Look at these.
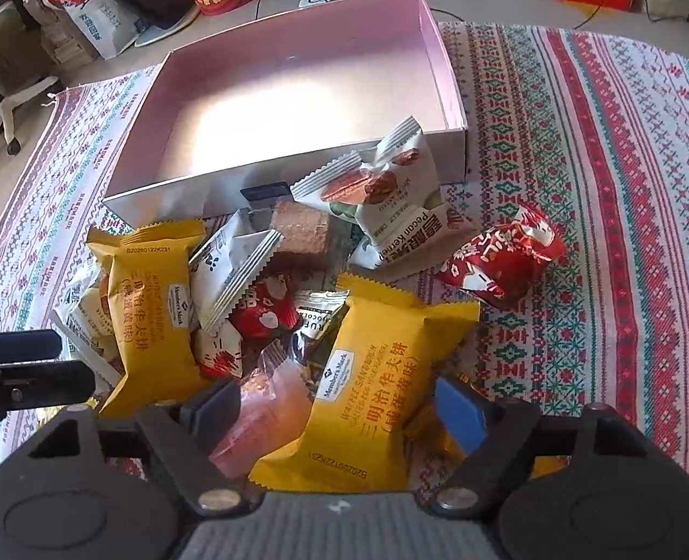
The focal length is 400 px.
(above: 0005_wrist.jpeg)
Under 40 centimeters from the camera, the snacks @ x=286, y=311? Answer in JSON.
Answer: {"estimate": true}
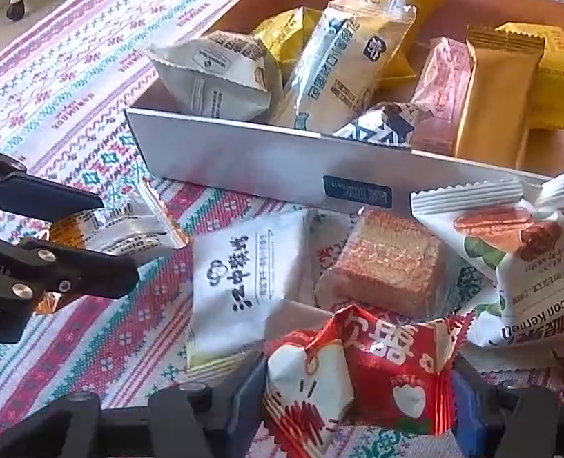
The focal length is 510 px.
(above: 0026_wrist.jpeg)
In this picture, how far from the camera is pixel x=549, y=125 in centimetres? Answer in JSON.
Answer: {"estimate_cm": 23.6}
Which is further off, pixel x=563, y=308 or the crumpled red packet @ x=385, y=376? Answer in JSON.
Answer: {"estimate": "pixel x=563, y=308"}
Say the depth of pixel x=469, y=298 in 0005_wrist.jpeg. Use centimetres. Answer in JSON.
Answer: {"estimate_cm": 20.9}
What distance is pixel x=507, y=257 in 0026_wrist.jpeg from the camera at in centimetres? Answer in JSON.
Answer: {"estimate_cm": 15.6}
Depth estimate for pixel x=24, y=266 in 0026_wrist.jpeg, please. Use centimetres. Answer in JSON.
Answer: {"estimate_cm": 15.6}
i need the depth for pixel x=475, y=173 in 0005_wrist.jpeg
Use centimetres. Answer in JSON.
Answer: {"estimate_cm": 24.3}
